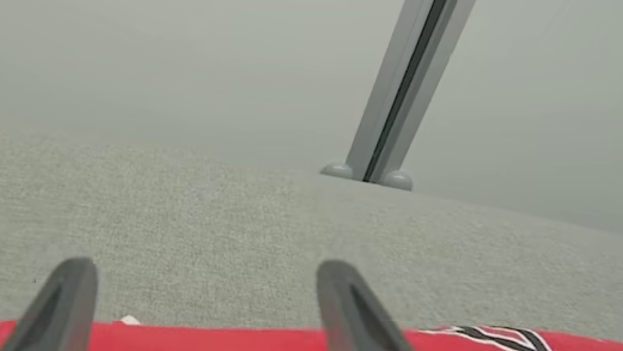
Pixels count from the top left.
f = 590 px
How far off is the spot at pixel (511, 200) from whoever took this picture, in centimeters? approx. 78.6 centimeters
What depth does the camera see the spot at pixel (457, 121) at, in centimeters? approx. 72.8 centimeters
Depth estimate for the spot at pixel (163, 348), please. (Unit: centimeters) approx. 18.6 centimeters
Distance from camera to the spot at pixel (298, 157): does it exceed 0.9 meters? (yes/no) no
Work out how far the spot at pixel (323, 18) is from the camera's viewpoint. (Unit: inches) approx. 25.3 inches
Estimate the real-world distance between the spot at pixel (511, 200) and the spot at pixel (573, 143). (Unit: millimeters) approx. 97 millimeters
